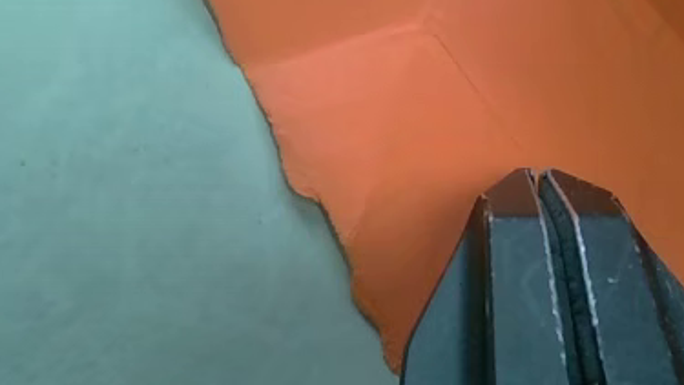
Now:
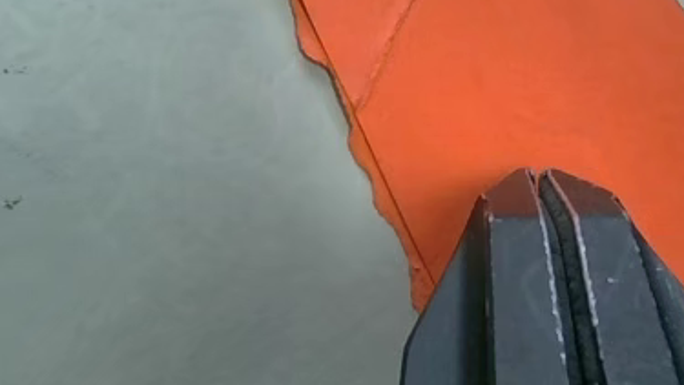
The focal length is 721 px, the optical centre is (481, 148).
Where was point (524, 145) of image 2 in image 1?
hidden
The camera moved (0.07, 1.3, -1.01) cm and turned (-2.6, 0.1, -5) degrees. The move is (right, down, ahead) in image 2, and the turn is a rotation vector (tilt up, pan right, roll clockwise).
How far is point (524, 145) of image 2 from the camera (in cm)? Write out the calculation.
Same point in image 1: hidden, so can't triangulate
Depth ≈ 10.8 cm
